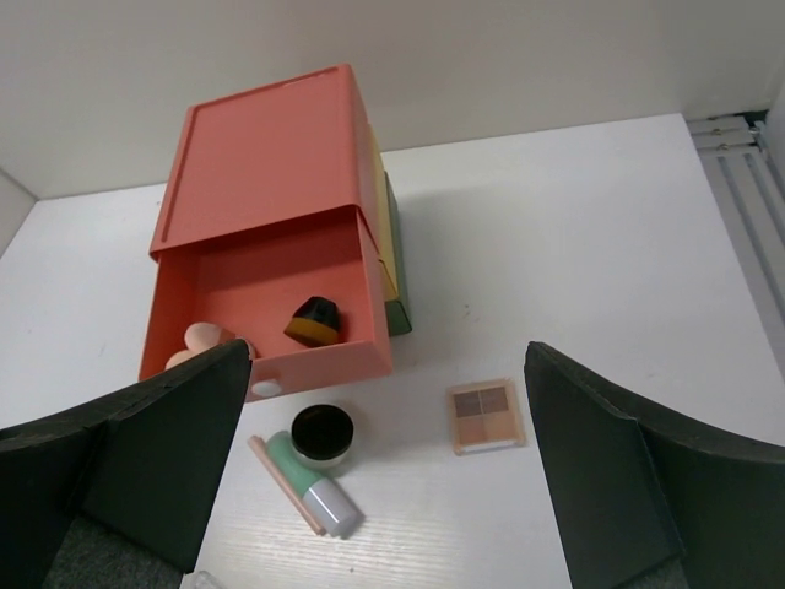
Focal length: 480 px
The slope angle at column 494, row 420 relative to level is 0°.
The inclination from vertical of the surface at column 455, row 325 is 90°.
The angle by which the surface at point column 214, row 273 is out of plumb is 73°.
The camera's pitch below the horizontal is 54°.
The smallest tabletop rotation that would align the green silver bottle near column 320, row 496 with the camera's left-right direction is 44°.
